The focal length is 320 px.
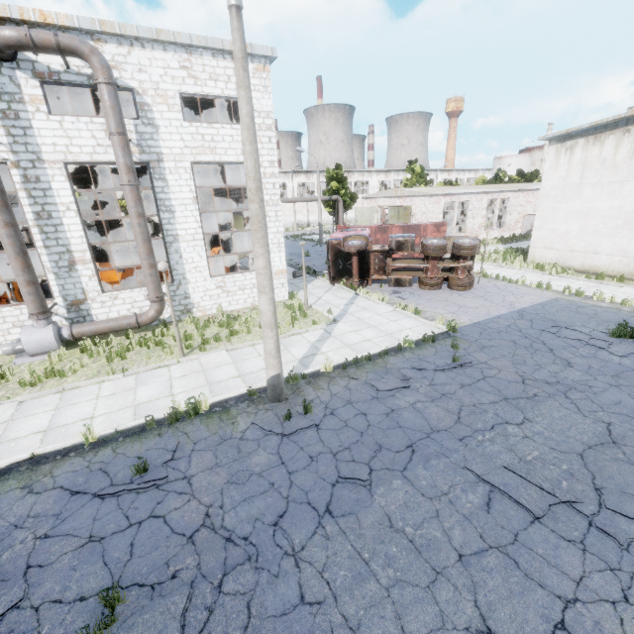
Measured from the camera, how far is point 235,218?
1067 inches

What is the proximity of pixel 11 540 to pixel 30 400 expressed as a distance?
210 inches

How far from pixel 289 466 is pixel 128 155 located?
1217 centimetres

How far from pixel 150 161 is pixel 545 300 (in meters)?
19.0

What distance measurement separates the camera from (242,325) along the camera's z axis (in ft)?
44.8

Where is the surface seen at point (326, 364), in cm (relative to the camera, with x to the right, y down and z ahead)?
(30, 149, 1003)

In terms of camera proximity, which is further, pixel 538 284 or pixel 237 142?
pixel 538 284

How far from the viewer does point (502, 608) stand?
4.20 m

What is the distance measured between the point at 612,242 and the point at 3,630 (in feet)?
87.7

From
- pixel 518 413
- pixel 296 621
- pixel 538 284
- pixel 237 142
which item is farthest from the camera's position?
pixel 538 284

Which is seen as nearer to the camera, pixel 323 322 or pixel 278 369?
pixel 278 369

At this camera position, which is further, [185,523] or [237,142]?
[237,142]

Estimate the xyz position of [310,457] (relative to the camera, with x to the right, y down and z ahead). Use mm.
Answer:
(-139, 3016, 6820)

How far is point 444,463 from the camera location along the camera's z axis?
650 centimetres

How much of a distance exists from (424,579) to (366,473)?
194 centimetres

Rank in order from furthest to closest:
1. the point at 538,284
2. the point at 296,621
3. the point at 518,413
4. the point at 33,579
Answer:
the point at 538,284 > the point at 518,413 > the point at 33,579 > the point at 296,621

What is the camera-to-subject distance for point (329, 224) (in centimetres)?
6194

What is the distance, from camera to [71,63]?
1116 cm

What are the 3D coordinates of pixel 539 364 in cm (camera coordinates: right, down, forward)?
(698, 148, 995)

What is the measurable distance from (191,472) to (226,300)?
10551 millimetres

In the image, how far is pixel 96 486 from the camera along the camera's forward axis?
633 centimetres

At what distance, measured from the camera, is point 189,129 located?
43.6ft

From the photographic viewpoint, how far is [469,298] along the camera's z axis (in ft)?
53.5
